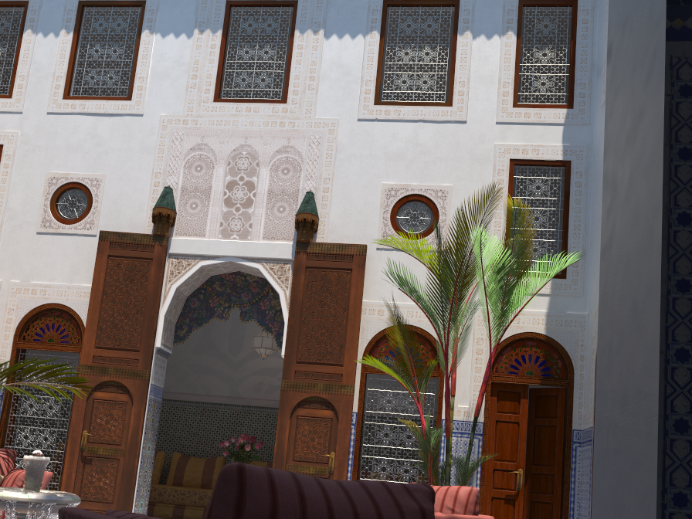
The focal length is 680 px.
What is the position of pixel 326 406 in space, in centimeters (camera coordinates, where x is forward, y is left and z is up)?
(509, 15, -112)

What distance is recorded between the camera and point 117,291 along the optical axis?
555 cm

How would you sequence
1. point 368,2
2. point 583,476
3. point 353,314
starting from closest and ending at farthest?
point 583,476, point 353,314, point 368,2

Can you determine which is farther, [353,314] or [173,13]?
[173,13]

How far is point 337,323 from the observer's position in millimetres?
5292

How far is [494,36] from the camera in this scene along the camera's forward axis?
19.8ft

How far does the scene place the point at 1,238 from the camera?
5.93 metres

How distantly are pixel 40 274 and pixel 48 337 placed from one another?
56 centimetres

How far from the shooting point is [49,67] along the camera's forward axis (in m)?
6.42

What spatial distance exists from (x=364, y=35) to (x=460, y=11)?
82cm

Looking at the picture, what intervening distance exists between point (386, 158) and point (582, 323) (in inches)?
80.9

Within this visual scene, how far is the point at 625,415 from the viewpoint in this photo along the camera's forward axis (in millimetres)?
453

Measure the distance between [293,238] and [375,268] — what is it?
72 centimetres

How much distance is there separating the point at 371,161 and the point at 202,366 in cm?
338

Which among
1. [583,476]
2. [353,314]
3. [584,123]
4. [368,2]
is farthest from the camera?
[368,2]

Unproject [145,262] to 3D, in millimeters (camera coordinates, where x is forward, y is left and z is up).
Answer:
(5622, 1650, -31)

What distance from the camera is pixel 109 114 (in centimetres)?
620

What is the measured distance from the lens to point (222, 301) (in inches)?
228

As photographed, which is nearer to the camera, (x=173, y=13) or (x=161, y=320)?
(x=161, y=320)

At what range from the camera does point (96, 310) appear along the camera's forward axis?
5.49 metres

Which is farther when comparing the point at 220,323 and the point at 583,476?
the point at 220,323

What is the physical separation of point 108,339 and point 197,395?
241 cm

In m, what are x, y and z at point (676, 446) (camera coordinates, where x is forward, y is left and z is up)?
(0.52, -0.26, -0.15)
